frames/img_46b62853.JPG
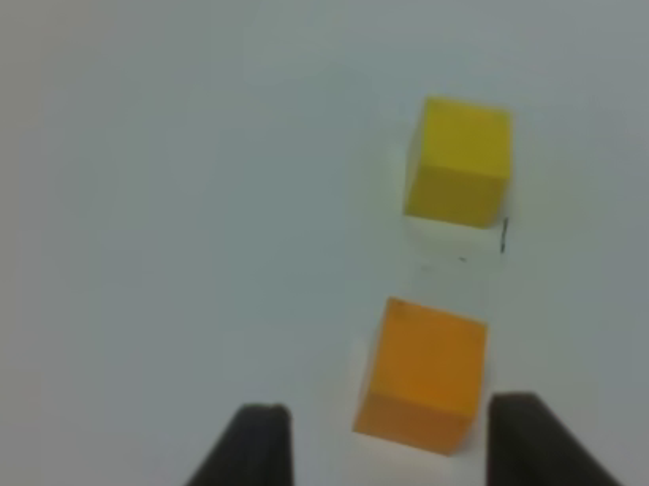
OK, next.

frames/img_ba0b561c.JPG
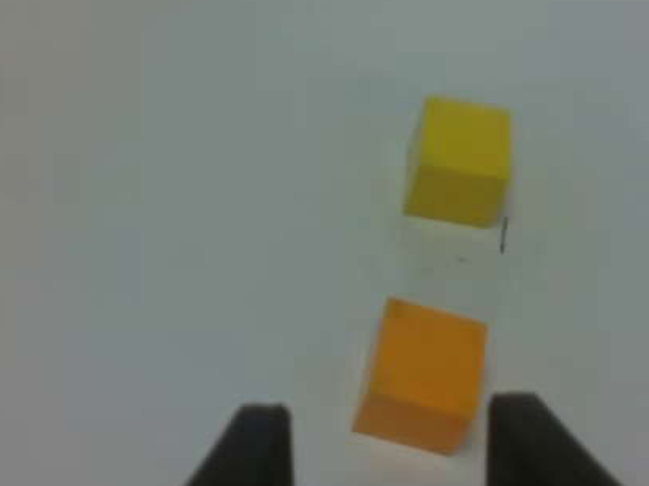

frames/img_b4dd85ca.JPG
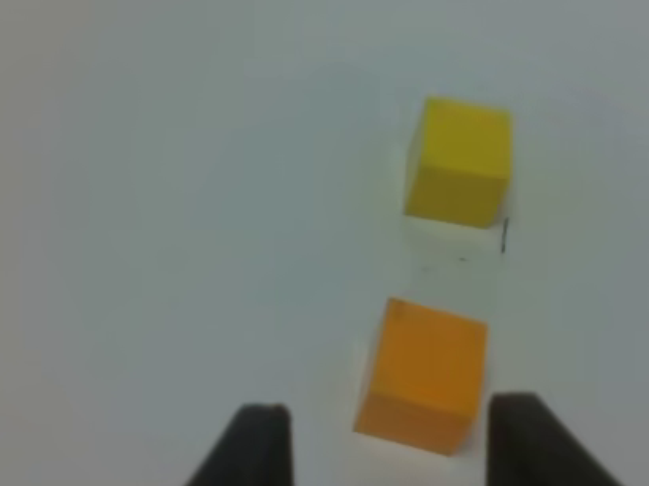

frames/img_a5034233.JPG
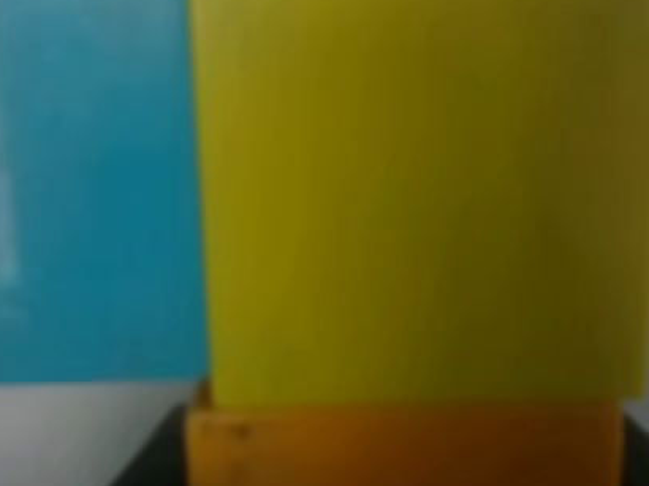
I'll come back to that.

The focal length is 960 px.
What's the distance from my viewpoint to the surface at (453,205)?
0.092 m.
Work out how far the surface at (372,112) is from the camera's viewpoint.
0.089 m.
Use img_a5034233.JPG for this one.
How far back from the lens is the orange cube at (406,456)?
0.102 m.
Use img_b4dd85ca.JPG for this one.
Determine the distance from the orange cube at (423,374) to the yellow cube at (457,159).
0.106 m.
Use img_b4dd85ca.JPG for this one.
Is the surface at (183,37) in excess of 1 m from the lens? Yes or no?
No.
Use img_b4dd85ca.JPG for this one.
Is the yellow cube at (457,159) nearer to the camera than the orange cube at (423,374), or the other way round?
The orange cube.
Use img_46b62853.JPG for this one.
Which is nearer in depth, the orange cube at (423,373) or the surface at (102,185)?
The orange cube at (423,373).
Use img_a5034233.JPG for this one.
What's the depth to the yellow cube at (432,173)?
0.091 m.
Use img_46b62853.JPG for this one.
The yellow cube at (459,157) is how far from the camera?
0.416 m.
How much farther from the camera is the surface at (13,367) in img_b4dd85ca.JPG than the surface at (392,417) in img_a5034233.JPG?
0.274 m.
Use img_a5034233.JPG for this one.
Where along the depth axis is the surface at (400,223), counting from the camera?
0.093 m.
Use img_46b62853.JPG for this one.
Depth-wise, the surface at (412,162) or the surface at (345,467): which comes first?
The surface at (345,467).
